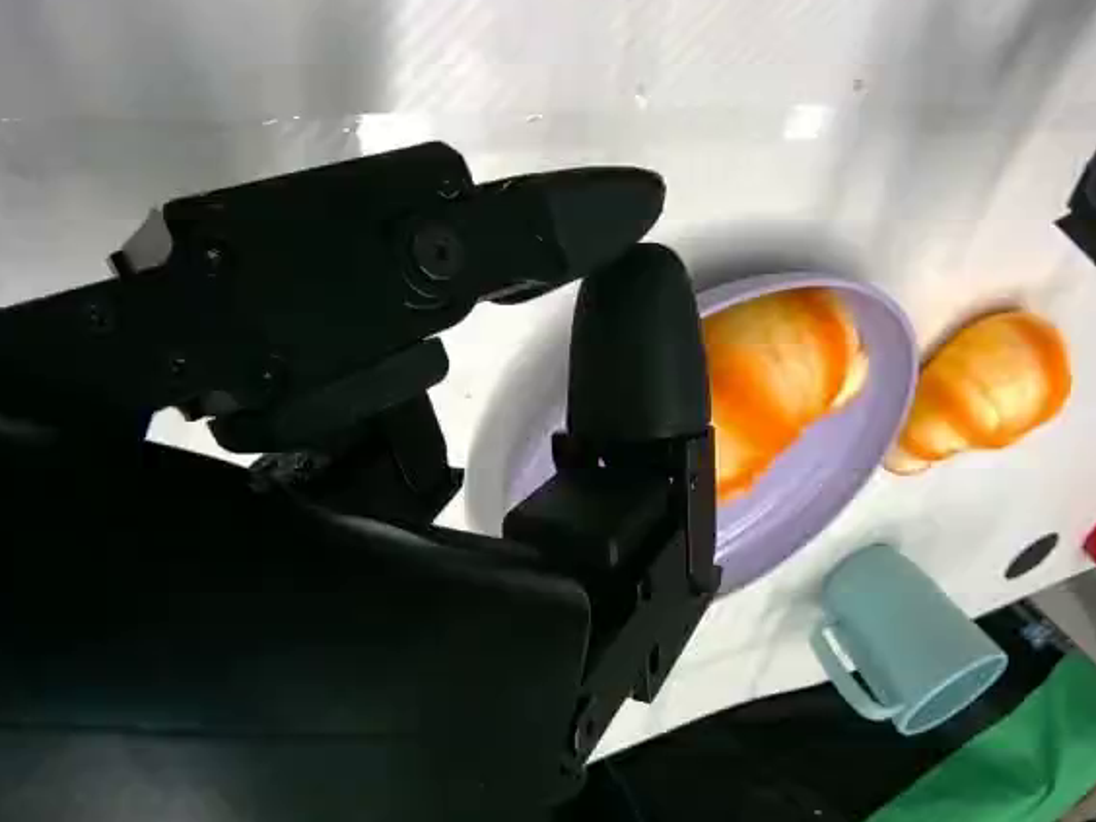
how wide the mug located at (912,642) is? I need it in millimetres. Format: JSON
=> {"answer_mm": 113}
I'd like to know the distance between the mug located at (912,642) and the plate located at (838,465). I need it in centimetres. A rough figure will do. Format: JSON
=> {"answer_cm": 14}
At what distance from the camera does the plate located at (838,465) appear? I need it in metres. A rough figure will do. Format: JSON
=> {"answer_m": 0.37}
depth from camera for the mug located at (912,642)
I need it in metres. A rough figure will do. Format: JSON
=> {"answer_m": 0.44}
